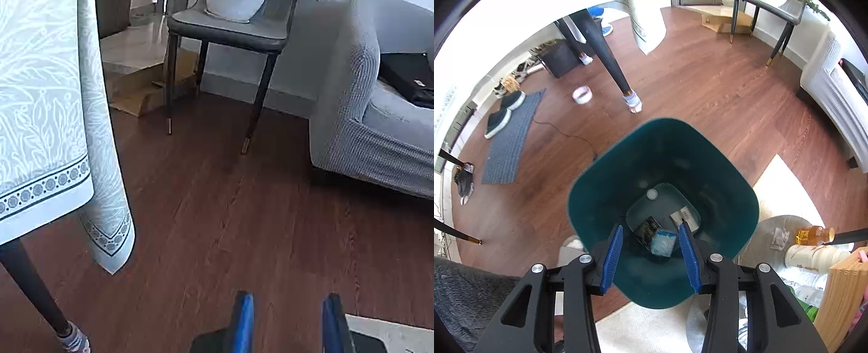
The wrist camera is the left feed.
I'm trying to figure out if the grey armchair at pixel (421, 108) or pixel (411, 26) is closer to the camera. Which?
The grey armchair at pixel (421, 108).
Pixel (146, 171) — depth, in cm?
119.2cm.
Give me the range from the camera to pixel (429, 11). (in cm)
128.0cm.
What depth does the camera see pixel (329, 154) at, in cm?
111.5cm.
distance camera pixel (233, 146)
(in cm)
138.6cm.
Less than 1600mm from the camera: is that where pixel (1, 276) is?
Yes.
